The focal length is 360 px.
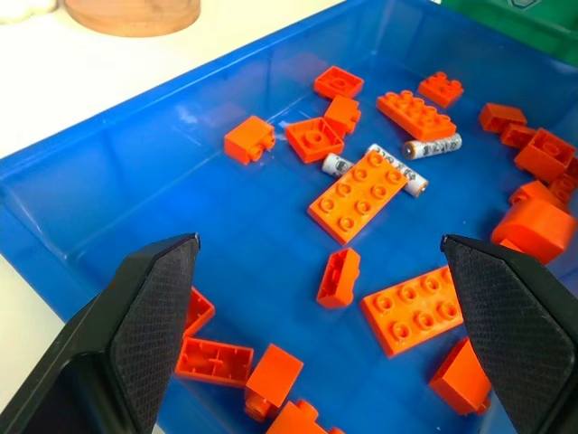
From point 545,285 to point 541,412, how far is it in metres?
0.023

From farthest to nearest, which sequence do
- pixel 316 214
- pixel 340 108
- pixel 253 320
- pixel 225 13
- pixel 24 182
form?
pixel 225 13
pixel 340 108
pixel 316 214
pixel 253 320
pixel 24 182

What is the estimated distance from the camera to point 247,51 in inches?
8.45

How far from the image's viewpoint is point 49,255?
0.126 m

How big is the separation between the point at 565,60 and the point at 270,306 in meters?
0.309

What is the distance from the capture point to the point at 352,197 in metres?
0.216

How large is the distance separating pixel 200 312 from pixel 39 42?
298mm

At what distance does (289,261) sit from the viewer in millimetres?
202

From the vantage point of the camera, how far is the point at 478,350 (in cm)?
8.5

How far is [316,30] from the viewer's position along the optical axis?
256 millimetres

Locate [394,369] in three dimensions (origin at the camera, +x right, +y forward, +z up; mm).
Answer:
(51, 172, -74)

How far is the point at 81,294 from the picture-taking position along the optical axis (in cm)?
11.9

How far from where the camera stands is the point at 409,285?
0.608 ft

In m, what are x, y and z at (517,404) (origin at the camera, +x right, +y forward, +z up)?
(0.045, 0.069, -0.037)

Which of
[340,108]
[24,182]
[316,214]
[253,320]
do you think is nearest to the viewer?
[24,182]

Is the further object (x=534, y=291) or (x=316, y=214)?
(x=316, y=214)

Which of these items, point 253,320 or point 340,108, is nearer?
point 253,320

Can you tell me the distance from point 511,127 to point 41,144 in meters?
0.319

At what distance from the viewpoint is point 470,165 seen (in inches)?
10.70

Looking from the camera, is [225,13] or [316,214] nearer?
[316,214]

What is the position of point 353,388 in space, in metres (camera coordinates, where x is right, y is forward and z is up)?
(0.030, 0.165, -0.080)

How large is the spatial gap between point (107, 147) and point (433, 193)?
0.205 m

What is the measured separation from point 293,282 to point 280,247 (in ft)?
0.077
